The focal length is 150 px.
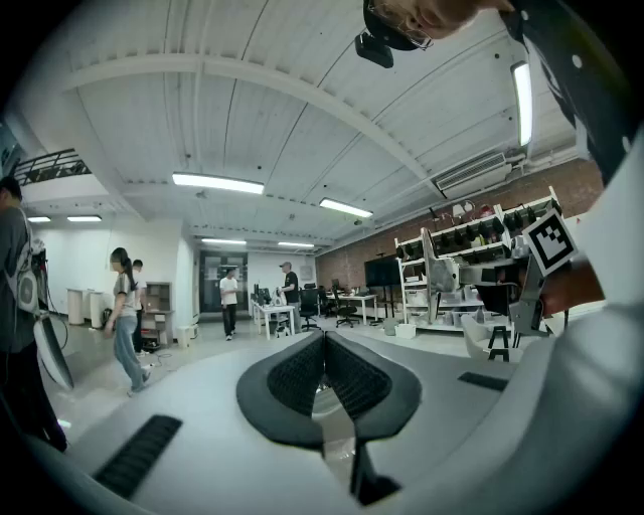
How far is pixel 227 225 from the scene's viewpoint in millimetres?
3792

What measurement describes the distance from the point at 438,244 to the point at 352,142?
7.528 ft

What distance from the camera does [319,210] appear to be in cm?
347.0

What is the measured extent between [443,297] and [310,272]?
5066mm

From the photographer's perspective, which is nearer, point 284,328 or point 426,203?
point 284,328

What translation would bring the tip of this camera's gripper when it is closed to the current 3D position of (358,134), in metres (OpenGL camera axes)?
(0.442, 1.579, -1.455)

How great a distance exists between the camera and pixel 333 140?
1.661 m

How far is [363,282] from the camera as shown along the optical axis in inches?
183.99

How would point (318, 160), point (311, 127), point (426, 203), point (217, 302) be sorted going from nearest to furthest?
point (311, 127), point (318, 160), point (426, 203), point (217, 302)

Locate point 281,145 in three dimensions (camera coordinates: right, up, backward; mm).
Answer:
(-530, 1434, -1664)

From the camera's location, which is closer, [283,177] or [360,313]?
[283,177]

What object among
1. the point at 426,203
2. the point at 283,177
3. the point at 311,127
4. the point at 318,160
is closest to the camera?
the point at 311,127

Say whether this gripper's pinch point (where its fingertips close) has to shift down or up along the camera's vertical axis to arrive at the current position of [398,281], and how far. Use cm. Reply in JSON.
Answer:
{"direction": "down", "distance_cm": 53.7}

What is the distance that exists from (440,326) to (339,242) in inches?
166.55

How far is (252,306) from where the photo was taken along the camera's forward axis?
17.634 ft

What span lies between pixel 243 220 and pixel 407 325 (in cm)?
444.6

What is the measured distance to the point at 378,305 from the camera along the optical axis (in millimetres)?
4035

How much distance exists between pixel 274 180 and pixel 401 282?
3129mm

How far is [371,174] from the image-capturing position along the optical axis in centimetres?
236.3

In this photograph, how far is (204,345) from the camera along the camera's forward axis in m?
2.385

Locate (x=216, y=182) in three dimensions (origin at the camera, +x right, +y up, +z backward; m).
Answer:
(-1.336, 0.938, -1.584)

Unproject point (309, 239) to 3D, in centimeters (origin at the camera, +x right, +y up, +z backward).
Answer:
(-47.7, 60.7, -548.4)

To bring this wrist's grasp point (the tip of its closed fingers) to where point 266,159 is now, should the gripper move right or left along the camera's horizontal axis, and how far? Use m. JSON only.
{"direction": "left", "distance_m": 0.802}

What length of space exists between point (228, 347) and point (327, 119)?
157.85 inches

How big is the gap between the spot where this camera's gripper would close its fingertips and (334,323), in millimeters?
4507

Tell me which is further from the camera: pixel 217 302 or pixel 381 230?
pixel 217 302

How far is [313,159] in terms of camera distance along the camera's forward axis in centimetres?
197.5
